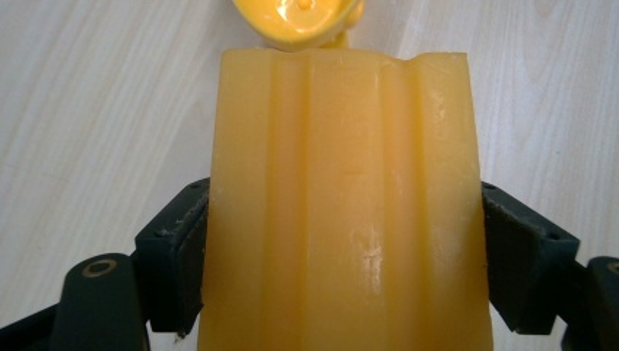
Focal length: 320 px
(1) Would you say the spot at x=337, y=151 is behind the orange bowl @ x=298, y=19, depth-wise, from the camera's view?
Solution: no
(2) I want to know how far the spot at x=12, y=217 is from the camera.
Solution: 19.0 centimetres
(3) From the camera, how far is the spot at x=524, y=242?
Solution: 6.7 centimetres
